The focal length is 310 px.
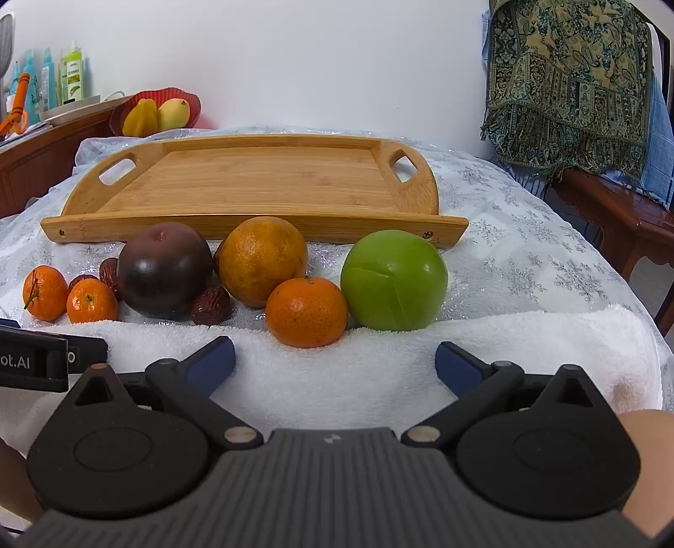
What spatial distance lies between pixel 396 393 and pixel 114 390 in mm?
112

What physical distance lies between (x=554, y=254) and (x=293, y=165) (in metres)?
0.306

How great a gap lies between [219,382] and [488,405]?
0.096 m

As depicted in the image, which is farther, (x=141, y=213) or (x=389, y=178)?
(x=389, y=178)

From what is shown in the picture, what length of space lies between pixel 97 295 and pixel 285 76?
0.701 metres

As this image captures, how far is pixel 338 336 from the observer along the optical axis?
152 millimetres

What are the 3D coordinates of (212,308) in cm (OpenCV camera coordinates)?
(-6.9, 2.2, 16.7)

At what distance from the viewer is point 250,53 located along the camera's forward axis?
61.7 centimetres

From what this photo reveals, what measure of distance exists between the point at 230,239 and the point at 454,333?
131 millimetres

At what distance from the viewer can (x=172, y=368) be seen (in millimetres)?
80

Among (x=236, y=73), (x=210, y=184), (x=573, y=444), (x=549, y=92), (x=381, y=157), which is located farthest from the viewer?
(x=236, y=73)

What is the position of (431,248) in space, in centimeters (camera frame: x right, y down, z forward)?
(5.1, -1.1, 15.9)

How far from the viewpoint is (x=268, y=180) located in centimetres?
31.1

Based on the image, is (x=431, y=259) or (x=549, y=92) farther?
(x=549, y=92)

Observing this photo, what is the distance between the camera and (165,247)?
6.47 inches

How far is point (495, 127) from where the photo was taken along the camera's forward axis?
0.582 metres

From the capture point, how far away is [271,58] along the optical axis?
2.061 ft

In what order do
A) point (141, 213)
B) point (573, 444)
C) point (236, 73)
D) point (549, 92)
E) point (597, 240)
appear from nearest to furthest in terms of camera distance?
point (573, 444) < point (141, 213) < point (597, 240) < point (549, 92) < point (236, 73)

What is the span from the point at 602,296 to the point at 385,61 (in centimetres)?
68.4

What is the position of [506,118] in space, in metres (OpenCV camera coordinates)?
(0.378, -0.332, 0.556)

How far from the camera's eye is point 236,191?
0.285m

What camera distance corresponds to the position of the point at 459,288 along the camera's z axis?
8.07 inches
